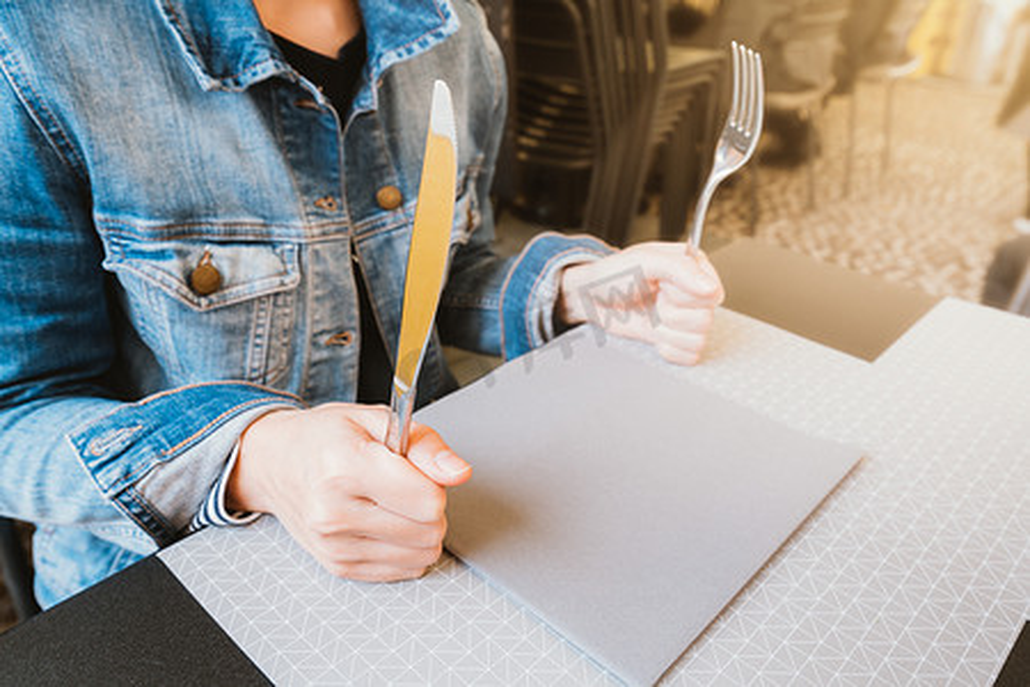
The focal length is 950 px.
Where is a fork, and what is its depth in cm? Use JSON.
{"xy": [733, 131], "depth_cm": 60.1}
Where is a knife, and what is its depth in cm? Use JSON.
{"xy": [424, 259], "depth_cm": 38.7}
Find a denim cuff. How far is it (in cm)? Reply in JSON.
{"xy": [170, 449], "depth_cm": 48.1}
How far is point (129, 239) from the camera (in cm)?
55.6
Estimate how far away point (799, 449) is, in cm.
51.7
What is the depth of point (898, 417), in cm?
55.6
